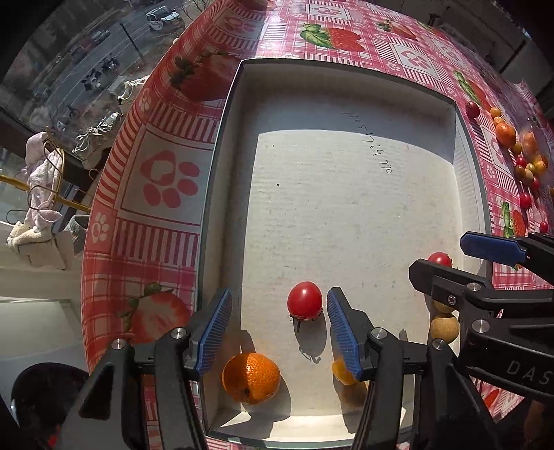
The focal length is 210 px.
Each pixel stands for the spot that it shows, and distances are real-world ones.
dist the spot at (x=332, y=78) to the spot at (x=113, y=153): 178 mm
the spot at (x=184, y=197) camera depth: 147 mm
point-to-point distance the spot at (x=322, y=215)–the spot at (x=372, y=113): 111 mm
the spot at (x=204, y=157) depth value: 156 mm
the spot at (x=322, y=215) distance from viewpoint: 145 mm
